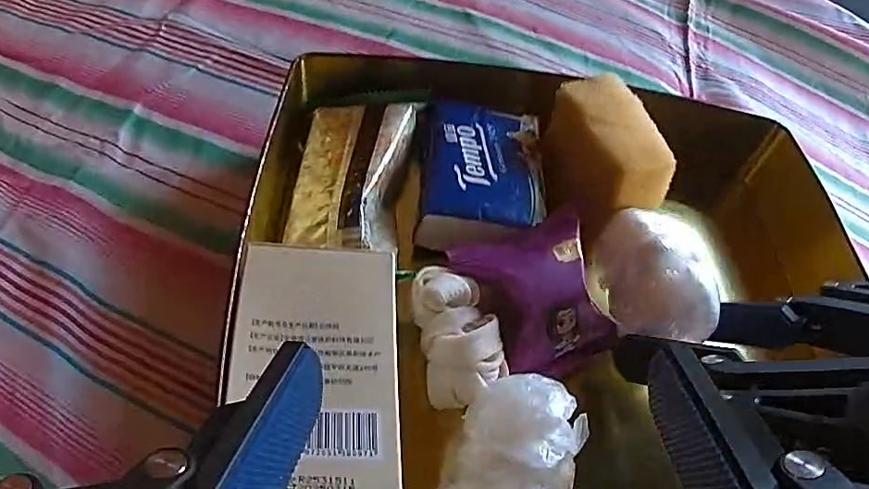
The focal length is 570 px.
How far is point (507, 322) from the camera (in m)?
0.199
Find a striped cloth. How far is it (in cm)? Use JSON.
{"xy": [12, 122], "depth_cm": 23.2}
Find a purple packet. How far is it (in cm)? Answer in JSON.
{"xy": [531, 277], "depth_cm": 20.4}
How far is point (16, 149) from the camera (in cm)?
22.3
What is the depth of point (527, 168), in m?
0.246
